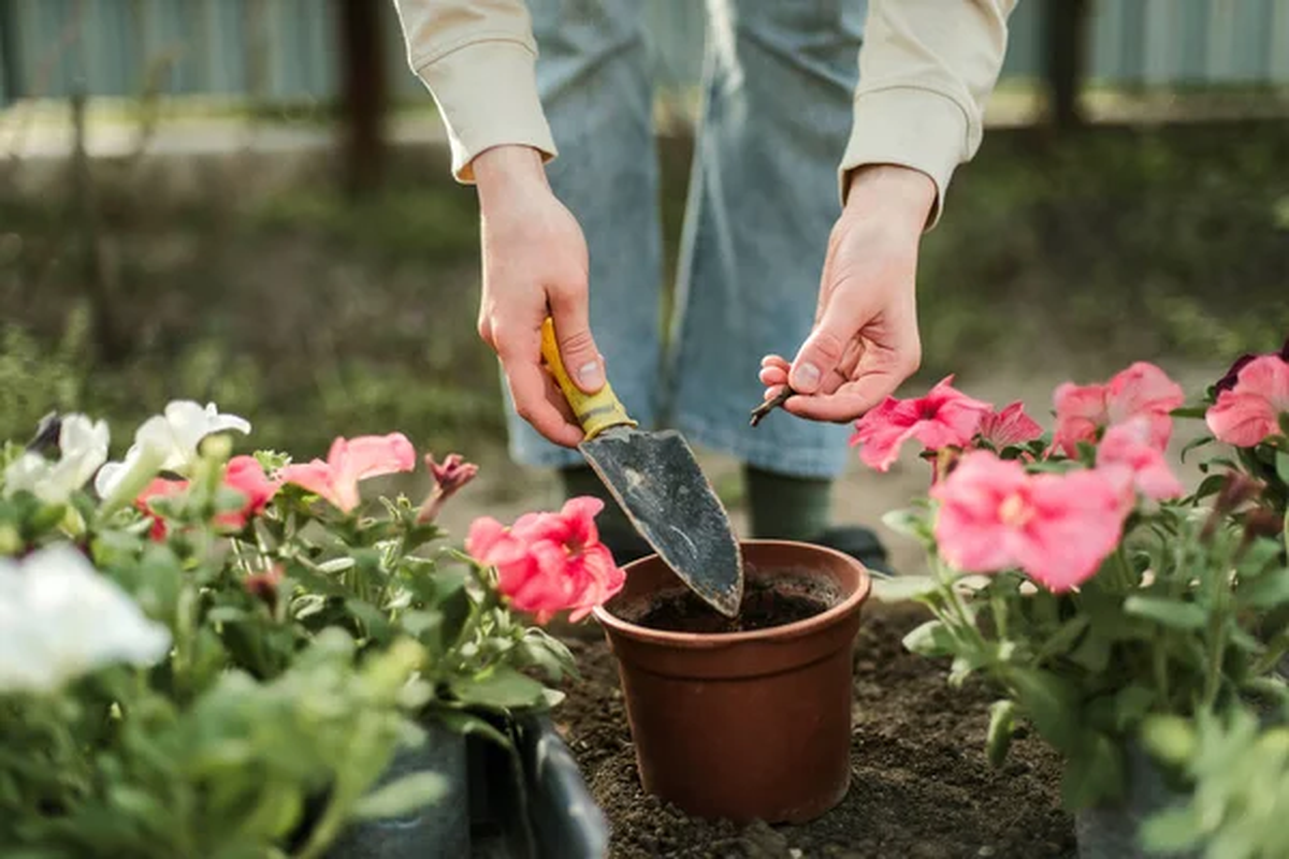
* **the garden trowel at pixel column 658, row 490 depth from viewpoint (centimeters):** 149
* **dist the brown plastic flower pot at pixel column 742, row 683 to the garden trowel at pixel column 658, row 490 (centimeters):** 15
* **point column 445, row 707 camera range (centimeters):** 133
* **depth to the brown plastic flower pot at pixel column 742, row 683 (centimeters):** 141
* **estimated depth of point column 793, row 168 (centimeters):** 192
